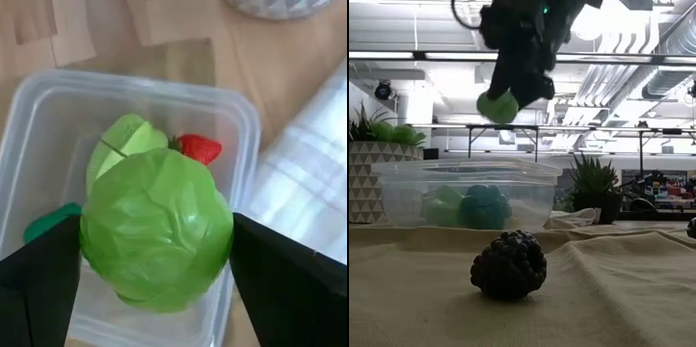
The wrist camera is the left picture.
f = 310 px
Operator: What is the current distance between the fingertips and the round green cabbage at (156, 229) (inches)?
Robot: 1.0in
